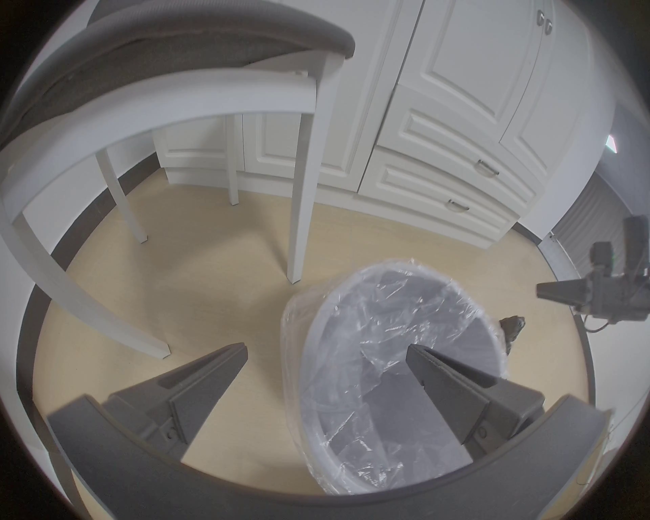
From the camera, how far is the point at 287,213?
1.897ft

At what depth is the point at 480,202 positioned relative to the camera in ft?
1.75

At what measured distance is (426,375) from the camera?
6.5 cm

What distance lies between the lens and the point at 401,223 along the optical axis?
681 millimetres

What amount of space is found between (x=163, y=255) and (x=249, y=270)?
26.8 cm

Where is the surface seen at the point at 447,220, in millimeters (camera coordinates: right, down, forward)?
(511, -167, 629)

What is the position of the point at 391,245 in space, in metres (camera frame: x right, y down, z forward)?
(0.231, -0.053, 0.582)

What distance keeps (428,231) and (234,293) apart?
758 millimetres

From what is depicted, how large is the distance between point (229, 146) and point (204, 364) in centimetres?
53.9

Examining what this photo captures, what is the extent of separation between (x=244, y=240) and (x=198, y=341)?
11.32 inches

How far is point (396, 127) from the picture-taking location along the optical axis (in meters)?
0.39

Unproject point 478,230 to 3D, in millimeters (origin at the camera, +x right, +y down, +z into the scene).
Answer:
(708, -139, 643)

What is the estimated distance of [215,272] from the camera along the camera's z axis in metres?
0.39

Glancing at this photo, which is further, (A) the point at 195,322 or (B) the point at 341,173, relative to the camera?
(B) the point at 341,173

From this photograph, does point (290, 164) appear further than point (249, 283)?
Yes

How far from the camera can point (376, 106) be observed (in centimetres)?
36.5

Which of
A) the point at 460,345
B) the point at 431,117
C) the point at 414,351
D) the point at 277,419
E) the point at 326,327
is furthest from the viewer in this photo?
the point at 431,117

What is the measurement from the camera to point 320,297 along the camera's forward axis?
0.513 ft

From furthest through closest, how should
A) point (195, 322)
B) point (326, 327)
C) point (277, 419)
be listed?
point (195, 322), point (277, 419), point (326, 327)

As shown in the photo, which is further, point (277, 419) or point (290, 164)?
point (290, 164)

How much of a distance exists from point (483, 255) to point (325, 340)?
3.303ft

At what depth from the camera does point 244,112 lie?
0.11 metres

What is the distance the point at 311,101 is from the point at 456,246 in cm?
82.5
